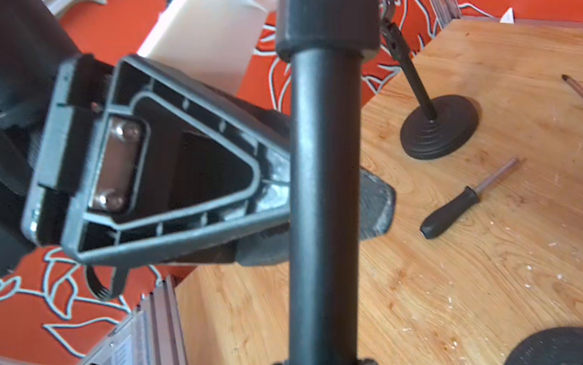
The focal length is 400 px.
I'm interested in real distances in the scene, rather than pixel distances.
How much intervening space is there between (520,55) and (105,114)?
620 mm

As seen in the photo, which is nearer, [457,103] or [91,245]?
[91,245]

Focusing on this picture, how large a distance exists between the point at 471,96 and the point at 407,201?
19.4 centimetres

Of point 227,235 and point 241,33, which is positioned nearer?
point 227,235

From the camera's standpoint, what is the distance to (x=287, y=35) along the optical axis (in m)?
0.07

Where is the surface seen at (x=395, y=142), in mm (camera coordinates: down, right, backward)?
(-62, 168, -620)

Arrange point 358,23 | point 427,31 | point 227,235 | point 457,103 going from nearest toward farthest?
point 358,23 < point 227,235 < point 457,103 < point 427,31

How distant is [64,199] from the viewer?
150 mm

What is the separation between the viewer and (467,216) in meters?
0.45

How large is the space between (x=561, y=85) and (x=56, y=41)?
0.55m

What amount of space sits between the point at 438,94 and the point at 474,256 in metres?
0.30

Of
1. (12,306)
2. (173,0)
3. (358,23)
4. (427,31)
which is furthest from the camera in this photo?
(427,31)

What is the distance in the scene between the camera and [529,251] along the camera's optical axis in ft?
1.26

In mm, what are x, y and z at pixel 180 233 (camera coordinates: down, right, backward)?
(15, -35, -134)

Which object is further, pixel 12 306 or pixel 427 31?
pixel 427 31

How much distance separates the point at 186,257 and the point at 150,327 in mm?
621

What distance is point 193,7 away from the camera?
0.15 meters

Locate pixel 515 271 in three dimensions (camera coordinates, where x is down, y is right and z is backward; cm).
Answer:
(8.2, 22.4, -38.0)

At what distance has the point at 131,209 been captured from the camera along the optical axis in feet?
0.46

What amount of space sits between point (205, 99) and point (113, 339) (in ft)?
2.42

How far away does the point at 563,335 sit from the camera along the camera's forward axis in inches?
12.17

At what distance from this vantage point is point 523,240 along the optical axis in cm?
39.4

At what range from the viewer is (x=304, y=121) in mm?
72
